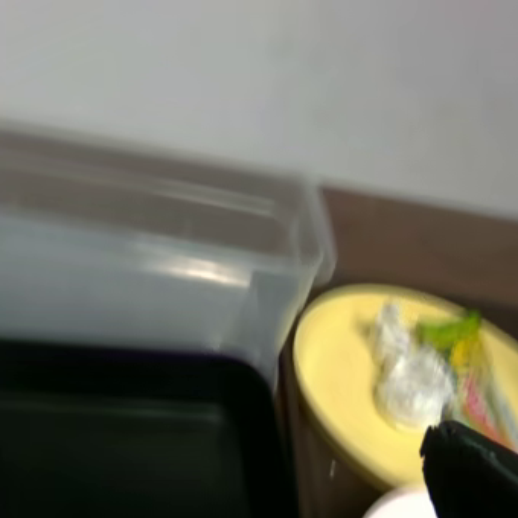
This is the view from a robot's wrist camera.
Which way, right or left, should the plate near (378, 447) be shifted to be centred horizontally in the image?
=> left
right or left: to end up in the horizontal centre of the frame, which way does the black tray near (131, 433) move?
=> right
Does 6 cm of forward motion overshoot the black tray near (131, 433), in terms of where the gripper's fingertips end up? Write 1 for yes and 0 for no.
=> 0
